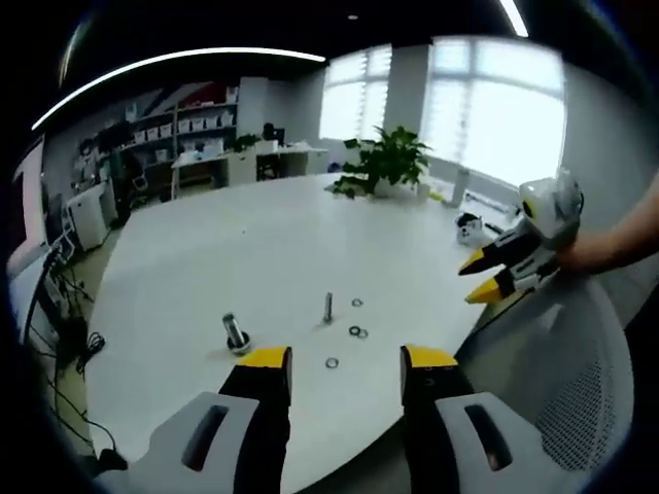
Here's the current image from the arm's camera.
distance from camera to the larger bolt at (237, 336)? It's roughly 26.2 centimeters from the lens.
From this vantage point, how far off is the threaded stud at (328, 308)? Around 33.4 centimeters.
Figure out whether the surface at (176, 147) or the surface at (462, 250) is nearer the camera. The surface at (462, 250) is nearer the lens.
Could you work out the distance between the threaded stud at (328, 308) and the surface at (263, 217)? Approximately 48.7 centimeters.
